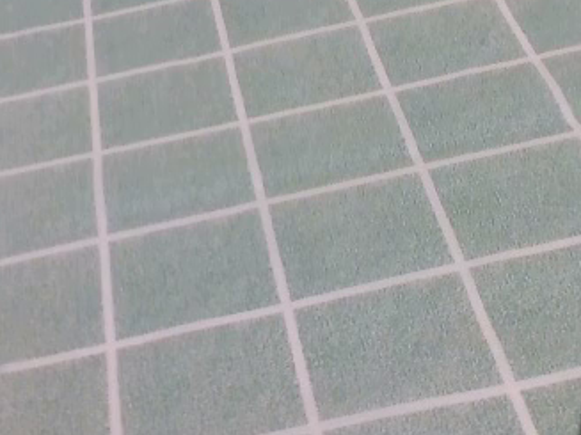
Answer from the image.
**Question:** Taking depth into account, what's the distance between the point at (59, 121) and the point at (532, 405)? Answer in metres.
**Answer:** 0.171

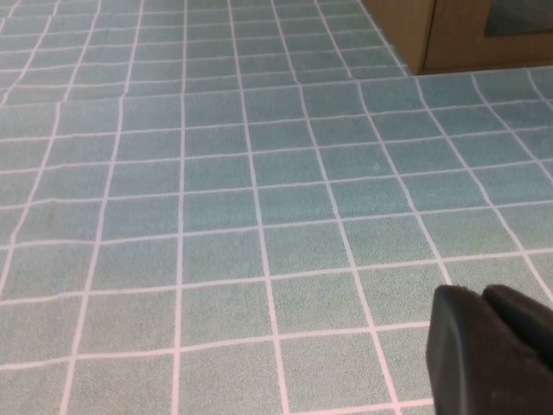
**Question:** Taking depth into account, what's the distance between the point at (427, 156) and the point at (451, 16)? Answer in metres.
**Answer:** 0.131

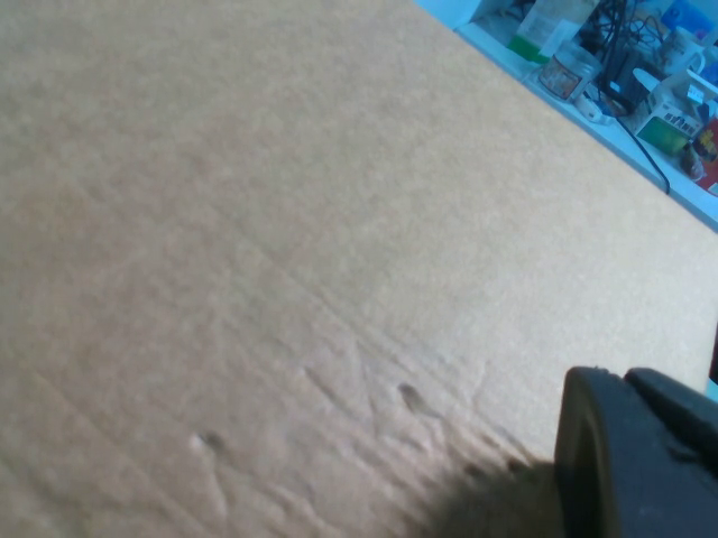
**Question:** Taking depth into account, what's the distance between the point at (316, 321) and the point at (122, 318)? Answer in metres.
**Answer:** 0.035

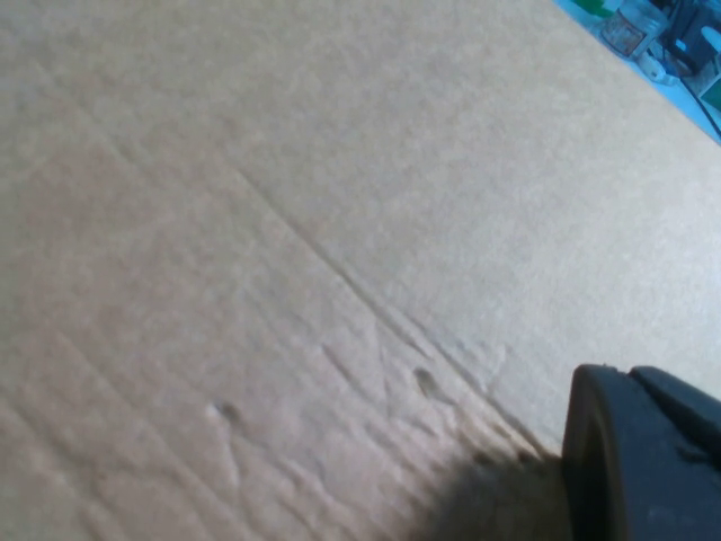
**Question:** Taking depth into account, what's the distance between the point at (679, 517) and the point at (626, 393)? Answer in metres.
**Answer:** 0.032

